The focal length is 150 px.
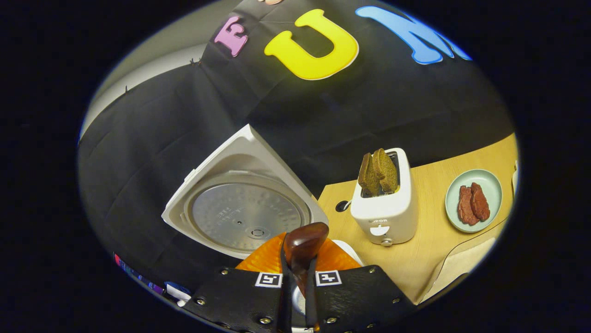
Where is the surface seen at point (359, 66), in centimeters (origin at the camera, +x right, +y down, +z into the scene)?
(19.5, -35.7, 31.4)

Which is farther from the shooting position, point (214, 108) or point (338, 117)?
point (214, 108)

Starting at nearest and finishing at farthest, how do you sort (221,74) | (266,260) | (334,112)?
(266,260)
(334,112)
(221,74)

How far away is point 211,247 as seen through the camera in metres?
0.201

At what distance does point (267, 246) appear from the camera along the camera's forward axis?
0.106 metres

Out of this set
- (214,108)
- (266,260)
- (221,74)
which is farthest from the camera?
(214,108)

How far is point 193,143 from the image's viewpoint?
77.5cm

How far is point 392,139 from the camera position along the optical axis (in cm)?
41.1

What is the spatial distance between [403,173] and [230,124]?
787mm

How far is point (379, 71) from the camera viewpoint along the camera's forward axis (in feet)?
0.971

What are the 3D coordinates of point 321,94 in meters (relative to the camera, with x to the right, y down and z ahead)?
(0.083, -0.287, 0.434)

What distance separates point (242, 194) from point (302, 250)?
11.5 cm

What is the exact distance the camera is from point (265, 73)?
1.551 feet

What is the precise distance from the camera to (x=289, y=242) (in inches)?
3.46

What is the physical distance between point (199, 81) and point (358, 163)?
1083 mm

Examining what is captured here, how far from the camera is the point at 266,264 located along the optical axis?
0.080 m

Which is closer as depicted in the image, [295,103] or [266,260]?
[266,260]

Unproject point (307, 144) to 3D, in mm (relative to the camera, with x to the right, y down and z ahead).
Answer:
(44, -111, 574)

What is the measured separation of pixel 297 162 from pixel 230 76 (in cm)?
61.1

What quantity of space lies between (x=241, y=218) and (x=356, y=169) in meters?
0.483

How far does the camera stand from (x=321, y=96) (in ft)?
1.442

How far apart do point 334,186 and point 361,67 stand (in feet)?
1.759

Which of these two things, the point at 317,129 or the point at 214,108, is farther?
the point at 214,108
